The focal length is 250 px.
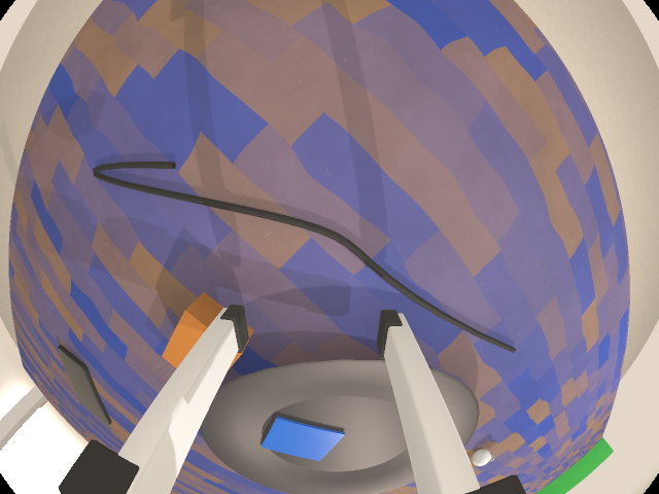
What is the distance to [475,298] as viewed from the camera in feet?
0.495

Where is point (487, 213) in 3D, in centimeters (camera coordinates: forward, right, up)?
(13.6, 10.1, 2.1)

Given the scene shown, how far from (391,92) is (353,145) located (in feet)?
0.132

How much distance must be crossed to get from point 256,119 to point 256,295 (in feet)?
0.347

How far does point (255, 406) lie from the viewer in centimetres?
16.4

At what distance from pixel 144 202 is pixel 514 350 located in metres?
0.310

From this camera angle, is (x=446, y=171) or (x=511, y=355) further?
(x=511, y=355)

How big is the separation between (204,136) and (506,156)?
190 millimetres

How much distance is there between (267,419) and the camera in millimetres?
176

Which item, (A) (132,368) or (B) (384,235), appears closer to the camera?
(B) (384,235)

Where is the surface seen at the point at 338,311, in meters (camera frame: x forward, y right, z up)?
(0.152, 0.005, -0.040)

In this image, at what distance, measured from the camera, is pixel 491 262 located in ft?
0.474

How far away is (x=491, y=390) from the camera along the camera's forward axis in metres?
0.177

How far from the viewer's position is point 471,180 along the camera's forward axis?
0.430 feet

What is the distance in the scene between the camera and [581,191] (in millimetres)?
129

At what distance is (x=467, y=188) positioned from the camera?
13.2 cm

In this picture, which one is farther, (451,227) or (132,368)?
(132,368)
